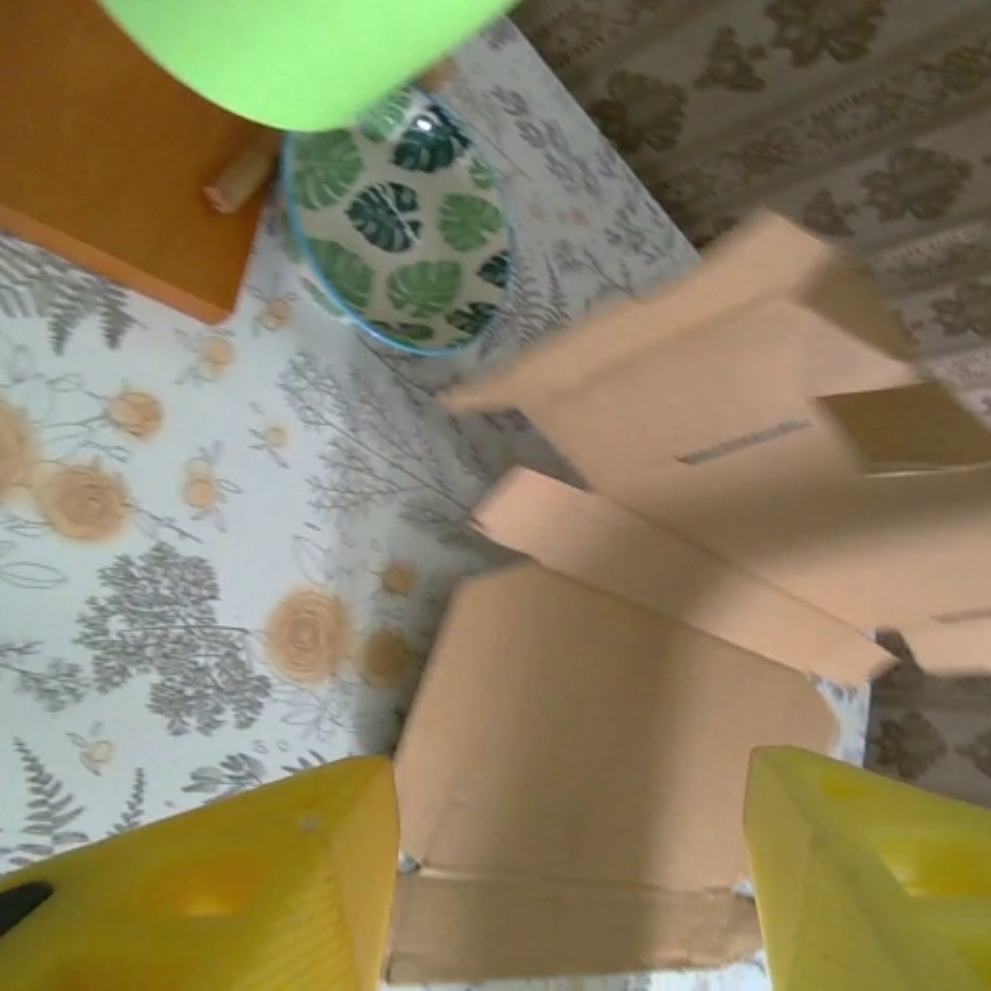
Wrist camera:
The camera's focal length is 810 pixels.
Operator: The wooden board @ 67,135 is where the leaf-patterned bowl @ 397,228 has to end up. Which way does it move, left or right? Return JSON.
Robot: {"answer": "left"}
Operator: fingertips past the wooden board @ 67,135 after moving the gripper 100 millimetres forward? Return JSON.
Robot: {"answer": false}
Operator: gripper goes 800 millimetres forward, fingertips short of the leaf-patterned bowl @ 397,228? Return JSON.
Robot: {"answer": false}
